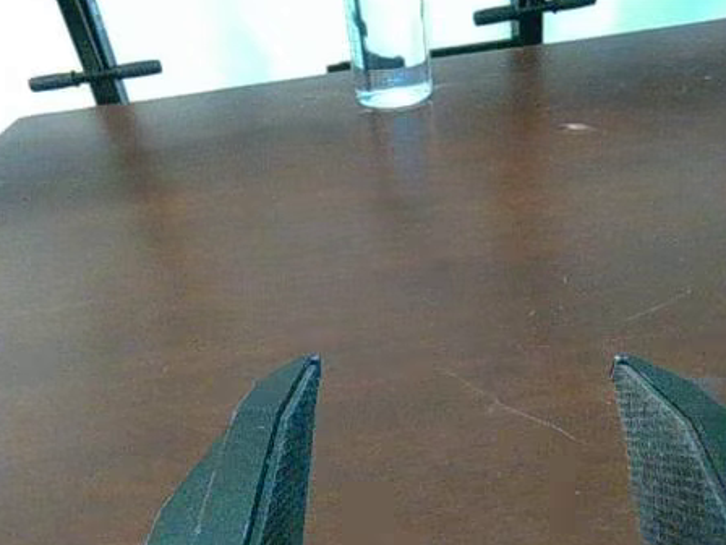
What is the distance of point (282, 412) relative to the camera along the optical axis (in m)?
0.089

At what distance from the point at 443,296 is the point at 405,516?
130 millimetres

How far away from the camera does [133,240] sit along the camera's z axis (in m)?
0.437

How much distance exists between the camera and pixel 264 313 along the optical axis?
1.114 ft

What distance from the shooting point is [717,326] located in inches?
10.90

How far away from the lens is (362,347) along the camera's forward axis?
0.301 metres

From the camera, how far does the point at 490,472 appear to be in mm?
230

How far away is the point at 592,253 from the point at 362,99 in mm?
310

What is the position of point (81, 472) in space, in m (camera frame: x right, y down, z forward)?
(-0.112, 0.080, 0.265)

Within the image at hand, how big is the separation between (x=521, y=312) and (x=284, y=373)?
22.5cm

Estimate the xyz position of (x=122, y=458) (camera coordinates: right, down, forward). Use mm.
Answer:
(-97, 75, 268)

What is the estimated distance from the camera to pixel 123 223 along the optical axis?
0.464 metres

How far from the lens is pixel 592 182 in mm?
405

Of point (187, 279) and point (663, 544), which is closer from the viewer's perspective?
point (663, 544)

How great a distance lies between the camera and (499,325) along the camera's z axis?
0.301 metres

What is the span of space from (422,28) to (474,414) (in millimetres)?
390

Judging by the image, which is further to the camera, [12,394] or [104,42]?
[104,42]

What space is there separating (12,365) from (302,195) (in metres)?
0.204

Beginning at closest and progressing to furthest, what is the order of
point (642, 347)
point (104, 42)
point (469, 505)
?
1. point (469, 505)
2. point (642, 347)
3. point (104, 42)

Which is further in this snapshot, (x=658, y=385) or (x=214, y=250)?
(x=214, y=250)

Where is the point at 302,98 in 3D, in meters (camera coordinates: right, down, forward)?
(-0.058, -0.167, 0.641)

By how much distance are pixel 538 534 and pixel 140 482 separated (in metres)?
0.151

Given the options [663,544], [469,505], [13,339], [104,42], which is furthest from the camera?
[104,42]
